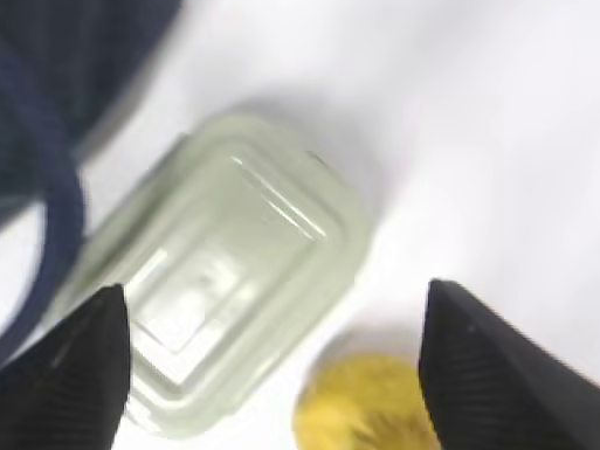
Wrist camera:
Prompt: Distance of the point at <381, 160> from the lens? Answer in m. Roughly is fine.
Response: Roughly 0.31 m from the viewpoint.

Prompt: Distance of the point at <153, 246> from the lens? Answer in m. Roughly is fine.
Response: Roughly 0.25 m from the viewpoint.

Prompt: Distance of the point at <462, 97> from the lens? Answer in m. Roughly is fine.
Response: Roughly 0.31 m from the viewpoint.

Prompt: Distance of the point at <356, 7> from the lens? Answer in m. Roughly is fine.
Response: Roughly 0.31 m from the viewpoint.

Prompt: Distance of the point at <242, 254> from the lens? Answer in m. Roughly is fine.
Response: Roughly 0.25 m from the viewpoint.

Prompt: Distance of the point at <262, 436> from the lens? Answer in m. Roughly is fine.
Response: Roughly 0.32 m from the viewpoint.

Prompt: Find the distance between the point at <395, 209> and the camera. Answer in m. Roughly is fine.
Response: Its depth is about 0.31 m.

